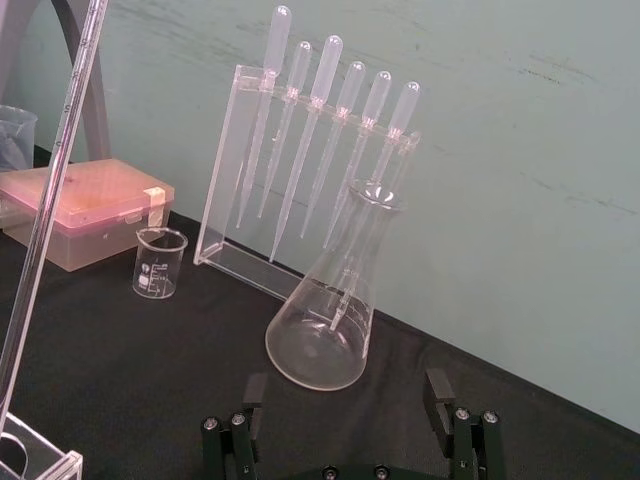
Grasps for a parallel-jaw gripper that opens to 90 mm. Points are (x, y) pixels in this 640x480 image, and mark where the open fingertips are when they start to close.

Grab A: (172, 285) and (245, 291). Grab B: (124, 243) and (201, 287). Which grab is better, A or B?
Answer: B

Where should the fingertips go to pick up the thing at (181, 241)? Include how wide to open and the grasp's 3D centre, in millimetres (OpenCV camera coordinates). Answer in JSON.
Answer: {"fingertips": [[119, 262], [195, 271]], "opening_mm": 61, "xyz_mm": [-141, 18, 335]}

